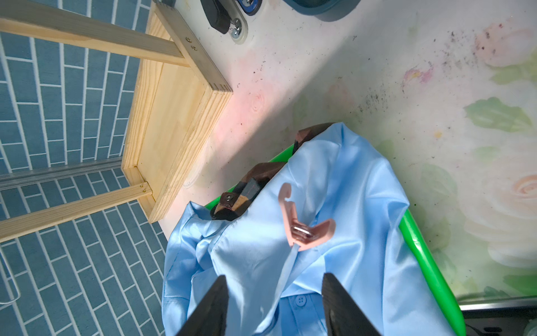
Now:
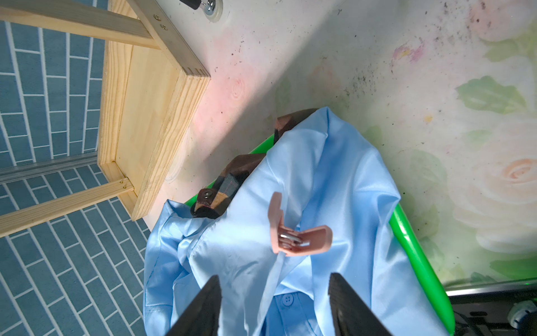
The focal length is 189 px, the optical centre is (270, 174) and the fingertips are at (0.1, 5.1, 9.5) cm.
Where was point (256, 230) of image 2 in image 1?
[275, 228]
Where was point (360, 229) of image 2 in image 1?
[372, 232]
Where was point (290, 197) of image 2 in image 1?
[307, 199]
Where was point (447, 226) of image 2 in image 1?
[458, 238]
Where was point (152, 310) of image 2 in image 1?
[170, 301]
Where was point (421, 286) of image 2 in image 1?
[431, 292]
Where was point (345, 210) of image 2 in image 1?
[358, 213]
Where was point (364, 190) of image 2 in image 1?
[376, 196]
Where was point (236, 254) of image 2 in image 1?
[255, 249]
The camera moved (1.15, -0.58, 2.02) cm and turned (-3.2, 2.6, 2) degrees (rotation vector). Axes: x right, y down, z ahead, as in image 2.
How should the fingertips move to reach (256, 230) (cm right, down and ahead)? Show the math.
In image 1: (275, 228)
Lens distortion: small
With the camera's turn undone = (275, 228) rotated by (3.2, -2.6, -2) degrees = (268, 217)
Shift in y = 217 - 230 = -13 px
Pixels from centre = 217 - 174 = 43 px
Depth = (focal length · move down - pixels from centre · move ahead) / shift = (189 · (-0.58) - 43 · 2.02) / (-13) = (-109.62 - 86.86) / (-13) = -196.48 / (-13) = 15.1 cm
Right of the camera ≈ -1.2 cm
Down from the camera ≈ 4.2 cm
From the fingertips = (right, down, depth) - fingertips = (-1.2, 4.2, 15.1) - (0.1, 5.1, 9.5) = (-1.3, -0.9, 5.6) cm
Between the fingers? no
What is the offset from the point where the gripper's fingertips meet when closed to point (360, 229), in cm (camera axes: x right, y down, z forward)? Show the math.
In image 1: (372, 232)
Lens distortion: small
With the camera's turn undone = (372, 232) rotated by (3.2, -2.6, -2) degrees = (361, 216)
Shift in y = 216 - 229 = -13 px
Pixels from centre = 216 - 174 = 42 px
Depth = (focal length · move down - pixels from centre · move ahead) / shift = (189 · (-0.58) - 42 · 2.02) / (-13) = (-109.62 - 84.84) / (-13) = -194.46 / (-13) = 15.0 cm
Right of the camera ≈ 7.1 cm
Down from the camera ≈ 4.1 cm
From the fingertips = (right, down, depth) - fingertips = (7.1, 4.1, 15.0) - (0.1, 5.1, 9.5) = (7.0, -1.0, 5.5) cm
Between the fingers? no
